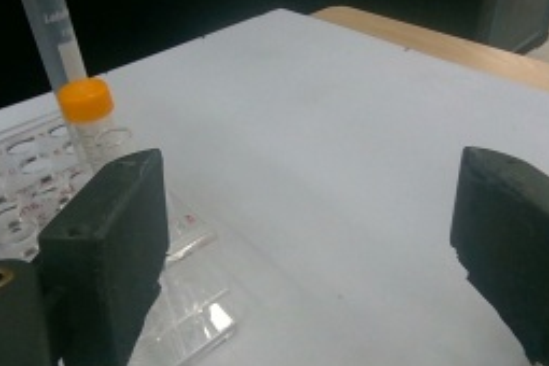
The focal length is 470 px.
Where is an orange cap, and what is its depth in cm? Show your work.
Position in the image: (85, 100)
Endpoints: (61, 108), (108, 93)
Apparent size = sqrt((108 - 61)**2 + (108 - 93)**2) = 49 px
Physical size ~ 2.0 cm
Distance from the camera = focal length * physical size / apparent size = 470 * 2.0 / 49 = 19.2 cm
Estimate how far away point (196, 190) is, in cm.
33.1
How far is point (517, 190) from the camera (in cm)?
7.4
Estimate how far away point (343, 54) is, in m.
0.489
